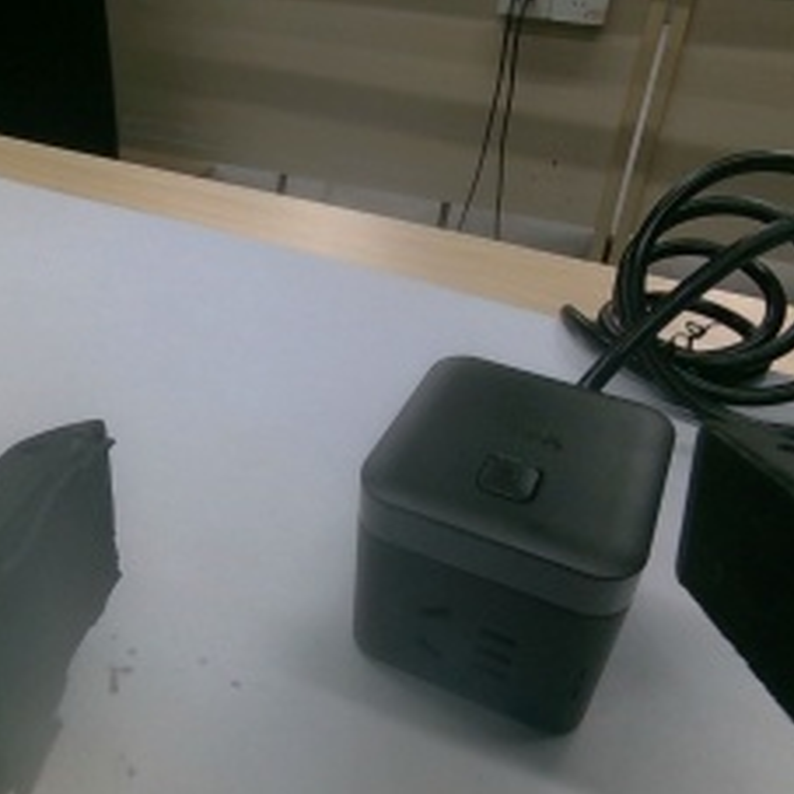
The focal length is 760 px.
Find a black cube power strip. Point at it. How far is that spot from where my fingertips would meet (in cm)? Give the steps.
Where the fingertips would meet: at (387, 460), depth ≈ 11.2 cm
Black cube power strip: at (515, 529), depth ≈ 14.9 cm
Ahead = object depth - fingertip depth = 14.9 - 11.2 = 3.7 cm
Right of the fingertips ≈ 2.8 cm
Down from the fingertips ≈ 1.6 cm
Distance = √(ahead² + right² + down²) = √(3.7² + 2.8² + 1.6²) = 4.9 cm
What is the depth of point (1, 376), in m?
0.285
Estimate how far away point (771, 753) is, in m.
0.172
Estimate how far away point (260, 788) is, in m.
0.165
